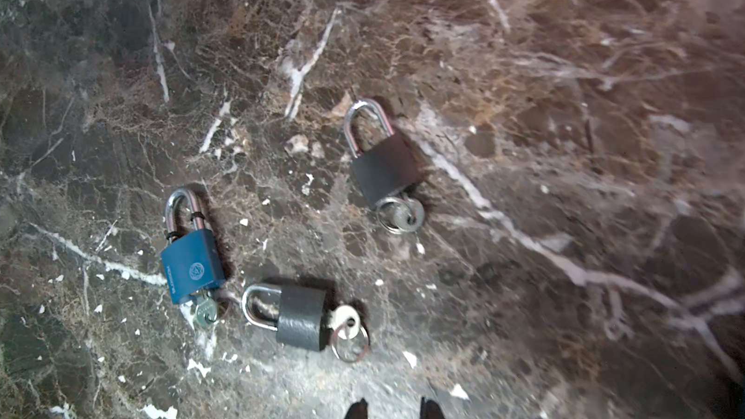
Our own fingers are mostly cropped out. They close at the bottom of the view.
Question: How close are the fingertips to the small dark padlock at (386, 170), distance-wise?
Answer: Around 4.3 inches to the small dark padlock at (386, 170).

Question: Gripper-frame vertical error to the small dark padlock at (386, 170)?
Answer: The up/down move of the end effector in its own frame that lines it up with the small dark padlock at (386, 170) is 1.7 inches up.

